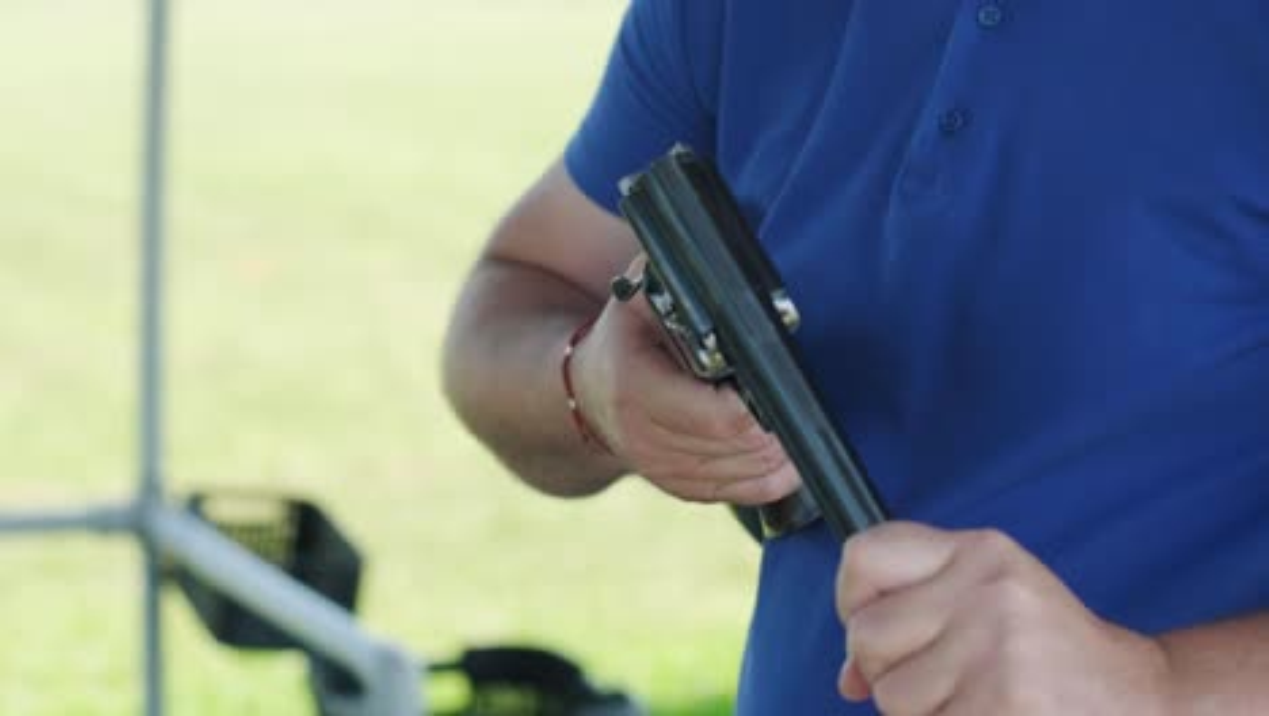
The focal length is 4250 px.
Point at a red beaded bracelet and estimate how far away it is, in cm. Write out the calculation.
Position in the image: (568, 389)
Edge pixels: (573, 332), (587, 443)
Apparent size = sqrt((587 - 573)**2 + (443 - 332)**2) = 112 px
True size ~ 7.8 cm
Depth = focal length * true size / apparent size = 4250 * 7.8 / 112 = 296.0 cm
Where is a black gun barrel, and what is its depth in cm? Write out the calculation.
Position in the image: (744, 324)
Edge pixels: (654, 164), (863, 527)
Apparent size = sqrt((863 - 654)**2 + (527 - 164)**2) = 419 px
True size ~ 24.1 cm
Depth = focal length * true size / apparent size = 4250 * 24.1 / 419 = 244.5 cm
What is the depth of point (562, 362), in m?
2.957
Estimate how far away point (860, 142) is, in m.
2.716
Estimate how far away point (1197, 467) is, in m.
2.604
